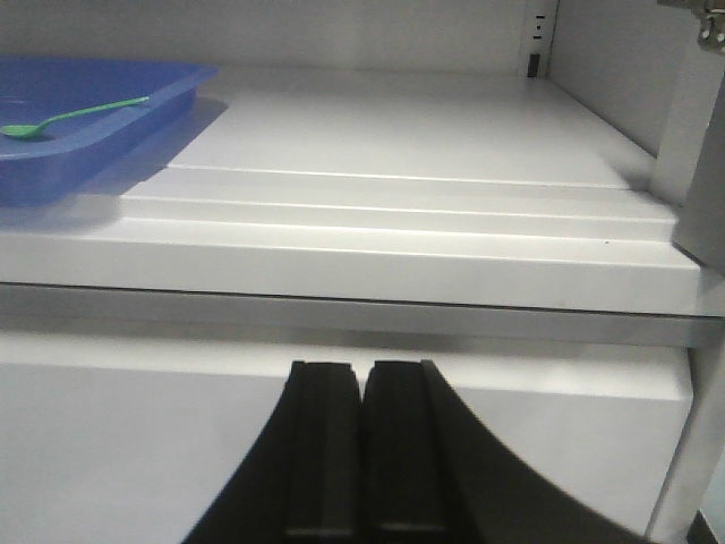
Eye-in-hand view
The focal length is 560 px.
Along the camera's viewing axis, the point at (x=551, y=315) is 24.7cm out.
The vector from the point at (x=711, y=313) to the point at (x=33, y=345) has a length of 30.4cm.
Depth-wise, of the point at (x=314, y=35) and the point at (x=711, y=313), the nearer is the point at (x=711, y=313).
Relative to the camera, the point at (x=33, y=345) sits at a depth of 26.4cm.
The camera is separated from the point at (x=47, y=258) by 23.9cm.
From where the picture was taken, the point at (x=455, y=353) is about 26.5cm away.
